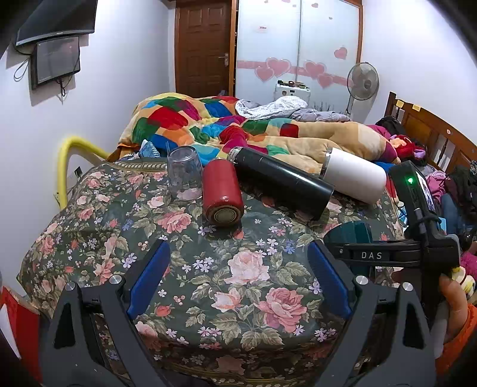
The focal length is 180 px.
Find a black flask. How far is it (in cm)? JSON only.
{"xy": [280, 182], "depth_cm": 30.1}
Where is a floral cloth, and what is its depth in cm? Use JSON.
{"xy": [244, 286], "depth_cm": 21.7}
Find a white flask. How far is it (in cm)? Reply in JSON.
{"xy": [352, 174], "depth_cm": 30.0}
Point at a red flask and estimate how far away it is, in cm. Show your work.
Location: (222, 195)
Endpoints: (202, 194), (240, 193)
Size in pixels = √((240 - 202)² + (194 - 193)²) = 38 px
Real size ≈ 5.8 cm
Depth = focal length · real size / size in pixels = 180 · 5.8 / 38 = 27.5 cm
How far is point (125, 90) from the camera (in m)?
1.37
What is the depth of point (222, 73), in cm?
229.6
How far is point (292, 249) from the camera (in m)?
0.26
